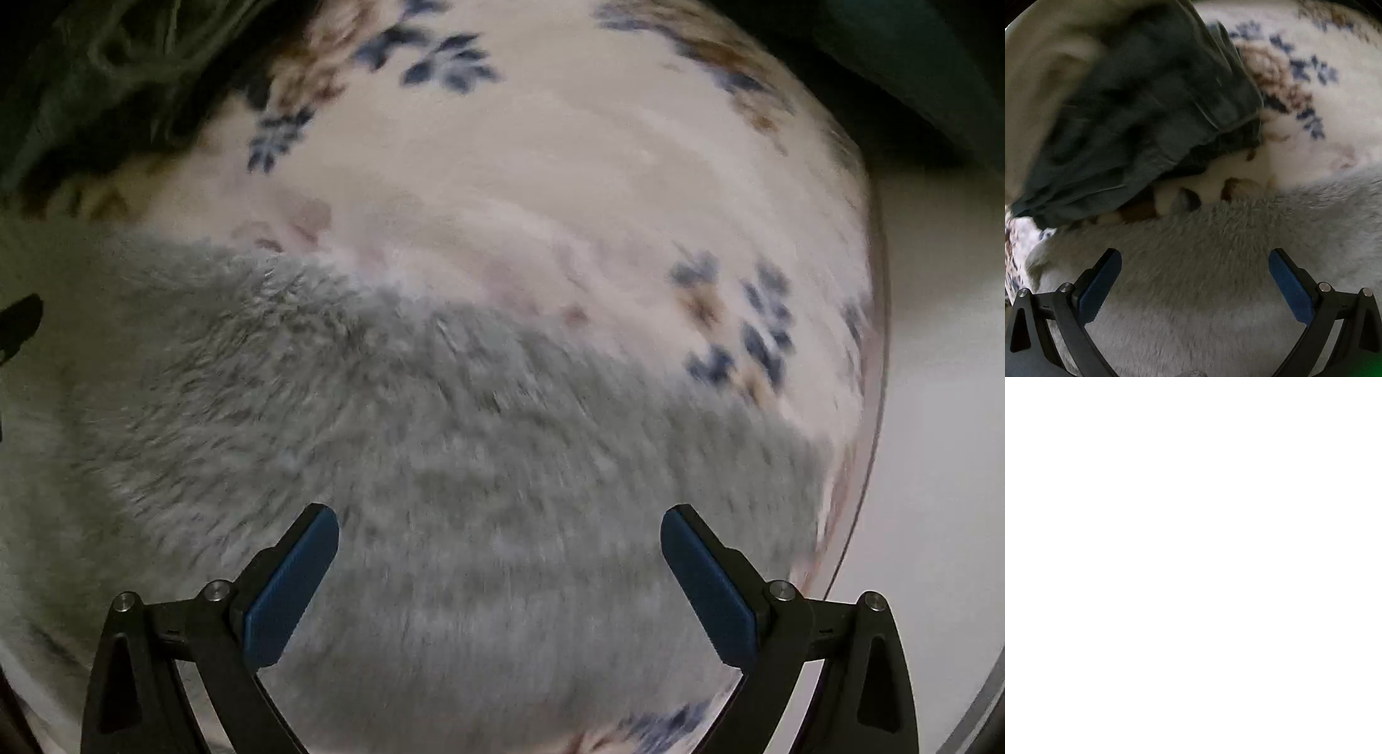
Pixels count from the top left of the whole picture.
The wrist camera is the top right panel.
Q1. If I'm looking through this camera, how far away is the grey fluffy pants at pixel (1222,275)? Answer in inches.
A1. 6.0 inches.

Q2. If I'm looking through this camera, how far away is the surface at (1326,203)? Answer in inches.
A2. 5.3 inches.

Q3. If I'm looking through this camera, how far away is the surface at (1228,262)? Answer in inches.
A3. 6.0 inches.

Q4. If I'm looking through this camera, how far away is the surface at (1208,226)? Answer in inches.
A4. 6.5 inches.

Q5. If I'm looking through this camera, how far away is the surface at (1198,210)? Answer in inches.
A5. 6.7 inches.

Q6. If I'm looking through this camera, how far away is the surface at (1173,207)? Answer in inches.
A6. 7.0 inches.

